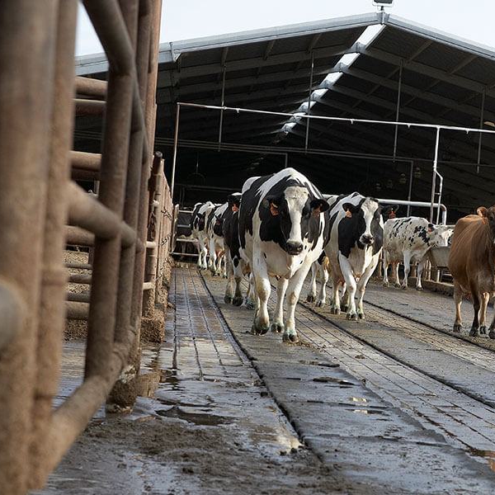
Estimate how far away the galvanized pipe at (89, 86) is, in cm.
360.0
